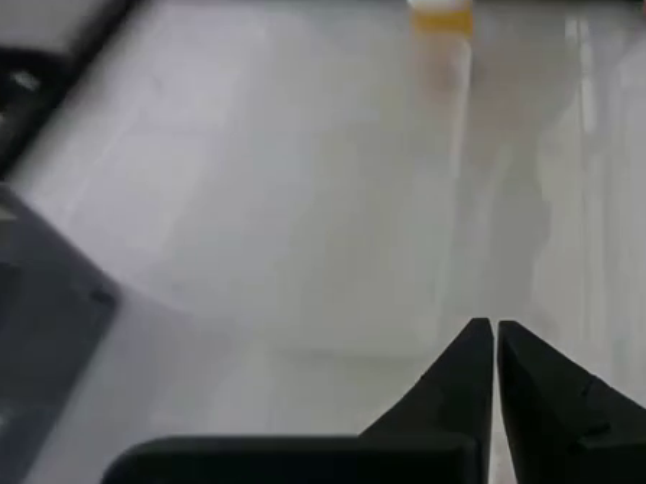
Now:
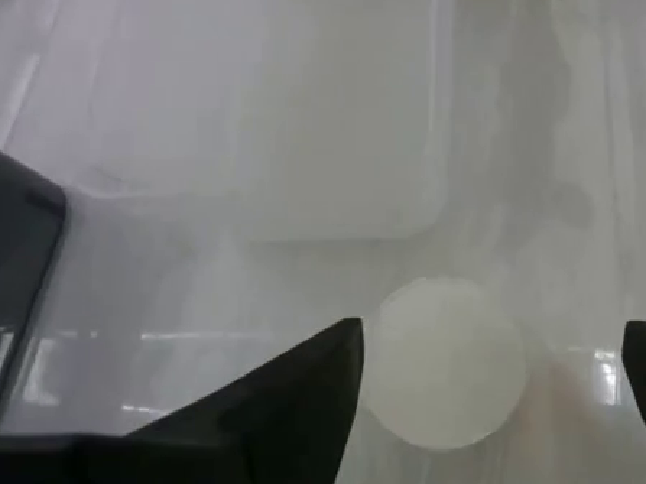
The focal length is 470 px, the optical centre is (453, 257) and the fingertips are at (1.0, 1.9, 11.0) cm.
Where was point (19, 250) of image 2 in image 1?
[73, 335]
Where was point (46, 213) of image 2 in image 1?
[100, 304]
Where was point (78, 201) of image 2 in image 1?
[127, 295]
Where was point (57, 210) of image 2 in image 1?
[109, 302]
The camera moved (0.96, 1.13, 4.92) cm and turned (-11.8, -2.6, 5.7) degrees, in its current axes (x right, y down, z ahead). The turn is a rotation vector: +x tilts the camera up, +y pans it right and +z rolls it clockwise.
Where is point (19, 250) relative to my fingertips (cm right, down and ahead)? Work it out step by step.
Same point in image 1: (73, 335)
Lens distortion: small
Corrected for the turn = (73, 335) rotated by (11.8, 2.6, -5.7) degrees = (118, 271)
Parallax in x = 118 - 19 = 99 px
Pixels from centre = 118 - 453 = -335 px
Depth = (focal length * move right - pixels from centre * move ahead) / parallax = (470 * 0.96 - (-335) * 4.92) / 99 = (451.2 - (-1648.2)) / 99 = 2099.4 / 99 = 21.2 cm
Right of the camera ~ -19.9 cm
Down from the camera ~ -0.3 cm
Offset = (right, down, depth) - fingertips = (-19.9, -0.3, 21.2) - (1.0, 1.9, 11.0) = (-20.9, -2.2, 10.2) cm
Between the fingers? no
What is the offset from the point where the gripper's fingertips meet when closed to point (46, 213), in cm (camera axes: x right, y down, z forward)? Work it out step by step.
Same point in image 1: (100, 304)
Lens distortion: small
Corrected for the turn = (100, 304) rotated by (11.8, 2.6, -5.7) degrees = (136, 240)
Parallax in x = 136 - 46 = 90 px
Pixels from centre = 136 - 453 = -317 px
Depth = (focal length * move right - pixels from centre * move ahead) / parallax = (470 * 0.96 - (-317) * 4.92) / 90 = (451.2 - (-1559.64)) / 90 = 2010.84 / 90 = 22.3 cm
Right of the camera ~ -19.6 cm
Down from the camera ~ -2.1 cm
Offset = (right, down, depth) - fingertips = (-19.6, -2.1, 22.3) - (1.0, 1.9, 11.0) = (-20.6, -4.0, 11.3) cm
Between the fingers? no
